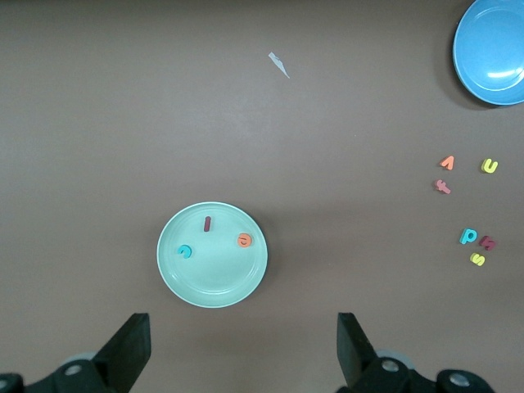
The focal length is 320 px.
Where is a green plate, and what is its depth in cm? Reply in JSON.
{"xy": [210, 265], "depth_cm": 58.9}
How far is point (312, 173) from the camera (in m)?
0.580
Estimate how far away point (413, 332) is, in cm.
63.4
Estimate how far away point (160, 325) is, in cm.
60.8
